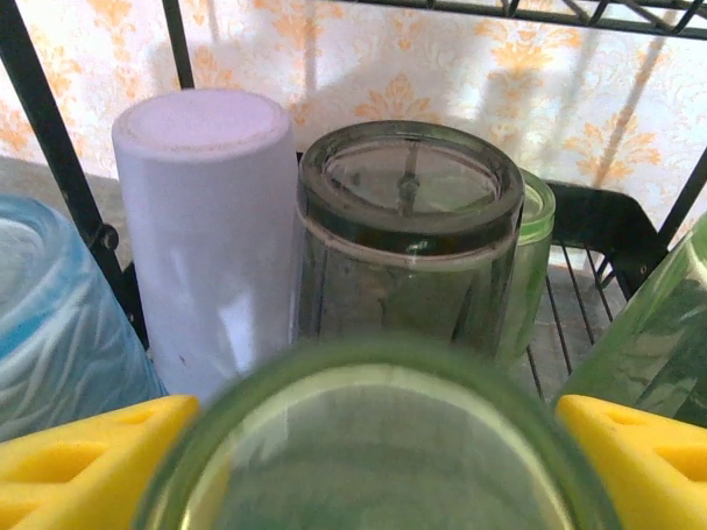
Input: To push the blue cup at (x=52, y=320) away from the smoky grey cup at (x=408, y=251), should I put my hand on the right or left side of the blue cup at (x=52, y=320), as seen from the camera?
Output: right
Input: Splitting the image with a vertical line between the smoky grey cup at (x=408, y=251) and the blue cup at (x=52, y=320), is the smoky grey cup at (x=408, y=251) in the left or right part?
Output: right
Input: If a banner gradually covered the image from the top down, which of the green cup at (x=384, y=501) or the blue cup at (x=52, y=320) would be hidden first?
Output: the blue cup
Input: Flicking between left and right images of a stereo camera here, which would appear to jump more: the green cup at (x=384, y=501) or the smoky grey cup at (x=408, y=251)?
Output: the green cup
